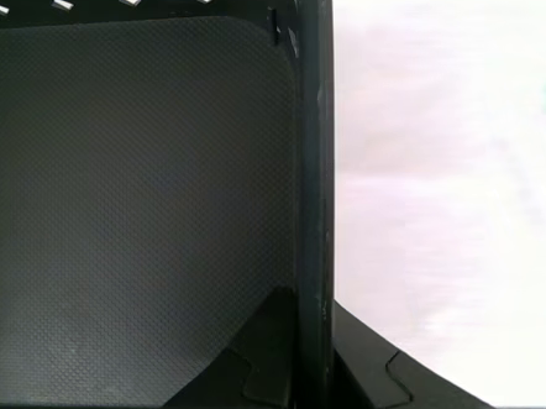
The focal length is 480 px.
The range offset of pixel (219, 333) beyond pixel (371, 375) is 0.090 m.
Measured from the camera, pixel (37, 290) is 0.168 m away.
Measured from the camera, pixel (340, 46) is 0.275 m away.
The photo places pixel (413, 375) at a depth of 0.067 m.
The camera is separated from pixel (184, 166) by 0.163 m.
